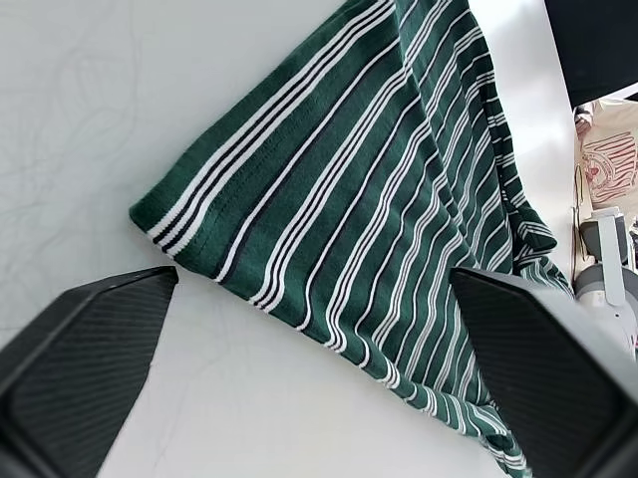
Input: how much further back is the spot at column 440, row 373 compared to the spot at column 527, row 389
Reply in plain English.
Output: Just about 15.0cm.
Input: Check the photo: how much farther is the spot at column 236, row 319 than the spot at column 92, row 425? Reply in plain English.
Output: Something like 5.2cm.
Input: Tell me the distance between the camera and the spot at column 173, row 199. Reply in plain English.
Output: Approximately 9.6cm.
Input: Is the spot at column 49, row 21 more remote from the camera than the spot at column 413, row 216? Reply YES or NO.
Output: NO
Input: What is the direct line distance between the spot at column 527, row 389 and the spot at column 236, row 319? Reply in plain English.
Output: I get 9.2cm.
